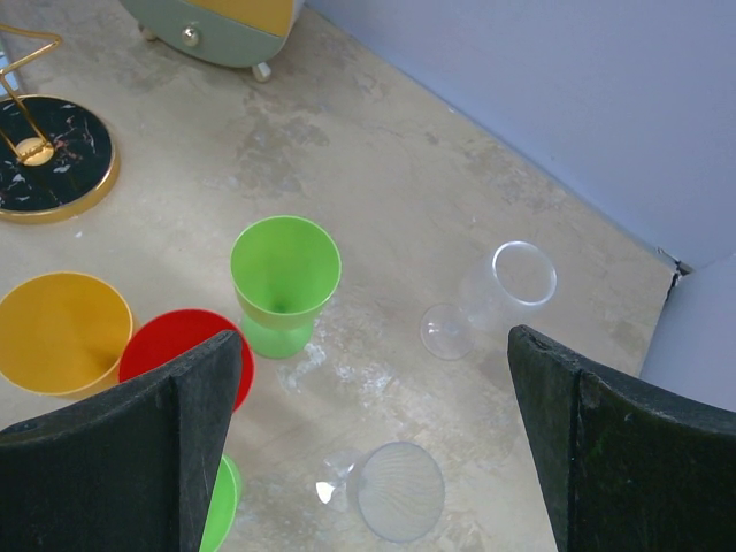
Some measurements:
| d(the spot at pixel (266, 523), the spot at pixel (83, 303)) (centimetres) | 25.7 |
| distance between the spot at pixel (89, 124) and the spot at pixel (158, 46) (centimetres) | 16.3 |
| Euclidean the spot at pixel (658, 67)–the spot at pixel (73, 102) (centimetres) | 67.8 |
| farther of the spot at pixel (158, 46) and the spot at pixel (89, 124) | spot at pixel (158, 46) |
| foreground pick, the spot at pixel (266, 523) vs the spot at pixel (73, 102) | spot at pixel (266, 523) |
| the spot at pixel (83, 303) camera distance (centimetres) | 33.2 |
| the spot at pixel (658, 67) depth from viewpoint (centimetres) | 51.6 |
